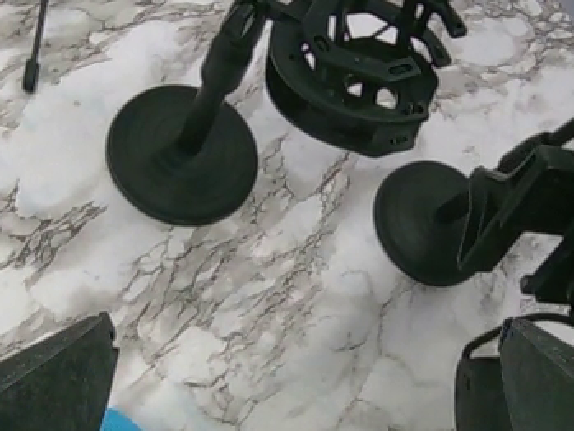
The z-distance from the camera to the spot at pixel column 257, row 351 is 45.3 centimetres.
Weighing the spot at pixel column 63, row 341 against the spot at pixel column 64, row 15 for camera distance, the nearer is the spot at pixel column 63, row 341.
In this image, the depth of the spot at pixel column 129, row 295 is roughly 43.9 centimetres.
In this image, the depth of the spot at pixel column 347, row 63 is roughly 29.1 centimetres.
